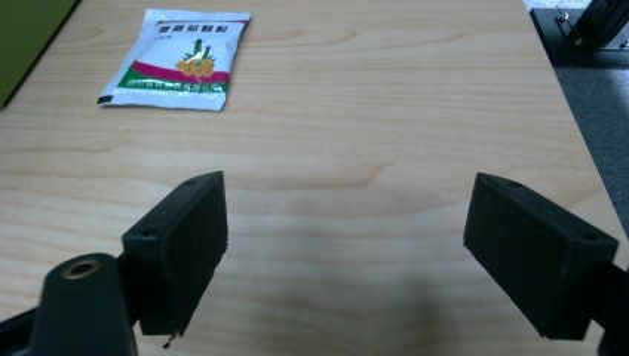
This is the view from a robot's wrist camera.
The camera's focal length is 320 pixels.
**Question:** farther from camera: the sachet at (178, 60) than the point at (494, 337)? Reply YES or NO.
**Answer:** YES

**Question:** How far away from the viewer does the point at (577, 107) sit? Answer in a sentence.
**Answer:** Along the camera's viewing axis, the point at (577, 107) is 88.3 cm out.

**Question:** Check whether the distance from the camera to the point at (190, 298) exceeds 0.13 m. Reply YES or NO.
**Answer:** NO

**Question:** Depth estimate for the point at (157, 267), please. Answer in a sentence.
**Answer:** From the lens, the point at (157, 267) is about 6.5 cm away.

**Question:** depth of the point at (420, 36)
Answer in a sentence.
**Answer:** Relative to the camera, the point at (420, 36) sits at a depth of 19.1 cm.

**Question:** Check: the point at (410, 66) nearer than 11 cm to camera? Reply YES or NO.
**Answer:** NO

